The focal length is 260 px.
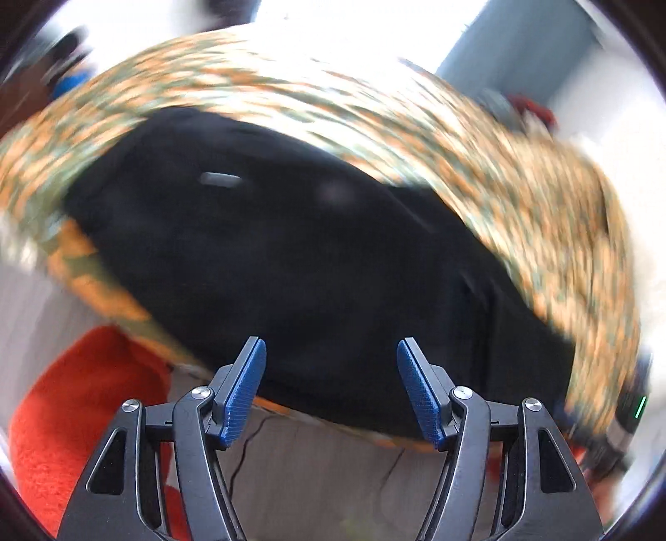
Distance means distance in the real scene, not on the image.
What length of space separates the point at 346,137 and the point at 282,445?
0.657 meters

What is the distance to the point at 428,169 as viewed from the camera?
397 millimetres

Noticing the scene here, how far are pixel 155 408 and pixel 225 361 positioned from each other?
0.301 feet

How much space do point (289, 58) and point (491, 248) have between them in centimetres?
65.9

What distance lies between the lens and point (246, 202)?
19.3 centimetres

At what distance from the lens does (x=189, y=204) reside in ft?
0.567

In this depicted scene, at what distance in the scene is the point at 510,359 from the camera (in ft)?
0.795

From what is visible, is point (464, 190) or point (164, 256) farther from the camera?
point (464, 190)

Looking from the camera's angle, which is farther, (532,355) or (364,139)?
(364,139)

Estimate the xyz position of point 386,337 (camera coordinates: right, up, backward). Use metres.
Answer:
(0.045, -0.049, -0.194)

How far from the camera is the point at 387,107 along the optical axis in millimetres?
467

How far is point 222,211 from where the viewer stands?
0.182 meters

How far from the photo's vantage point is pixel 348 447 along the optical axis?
56.4 cm

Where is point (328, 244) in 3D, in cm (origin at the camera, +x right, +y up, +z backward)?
(-0.1, 2.6, -20.8)

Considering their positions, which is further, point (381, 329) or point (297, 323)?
point (381, 329)

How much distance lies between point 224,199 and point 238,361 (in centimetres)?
14.2

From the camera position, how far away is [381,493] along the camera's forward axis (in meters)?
0.513

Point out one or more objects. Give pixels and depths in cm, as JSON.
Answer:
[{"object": "black fabric pants", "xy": [316, 266], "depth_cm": 19.6}, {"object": "orange-and-green patterned bedspread", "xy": [520, 175], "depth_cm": 74.5}]
